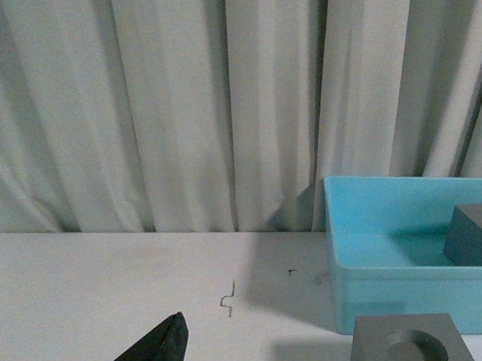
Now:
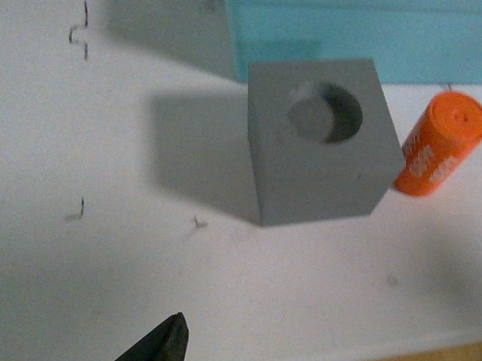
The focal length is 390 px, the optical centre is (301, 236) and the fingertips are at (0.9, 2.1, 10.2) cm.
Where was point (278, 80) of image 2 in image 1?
[378, 327]
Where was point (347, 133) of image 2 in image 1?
out of view
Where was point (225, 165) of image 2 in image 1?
out of view
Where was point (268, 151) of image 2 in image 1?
out of view
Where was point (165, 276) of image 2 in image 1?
out of view
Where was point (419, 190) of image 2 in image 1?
out of view
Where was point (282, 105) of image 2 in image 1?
[382, 345]
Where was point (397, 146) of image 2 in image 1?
out of view
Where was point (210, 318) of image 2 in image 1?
out of view
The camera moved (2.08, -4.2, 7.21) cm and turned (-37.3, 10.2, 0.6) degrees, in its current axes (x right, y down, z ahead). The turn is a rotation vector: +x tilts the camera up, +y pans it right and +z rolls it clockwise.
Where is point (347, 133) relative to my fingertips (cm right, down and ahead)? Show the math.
In image 1: out of view, so can't triangulate
Depth: about 25.9 cm
Right of the camera = (x - centre x) * depth / focal length = (347 - 301) * 25.9 / 390 = 3.1 cm
Down from the camera = (y - centre y) * depth / focal length = (133 - 236) * 25.9 / 390 = -6.8 cm
Offset = (right, down, depth) - fingertips = (3.1, -6.8, 25.9) - (0.9, 2.1, 10.2) = (2.2, -8.9, 15.7) cm
Between the fingers? no
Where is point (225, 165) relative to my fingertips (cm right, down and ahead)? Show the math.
In image 1: out of view, so can't triangulate
Depth: about 31.5 cm
Right of the camera = (x - centre x) * depth / focal length = (225 - 301) * 31.5 / 390 = -6.1 cm
Down from the camera = (y - centre y) * depth / focal length = (165 - 236) * 31.5 / 390 = -5.7 cm
Offset = (right, down, depth) - fingertips = (-6.1, -5.7, 31.5) - (0.9, 2.1, 10.2) = (-7.0, -7.8, 21.3) cm
Between the fingers? no
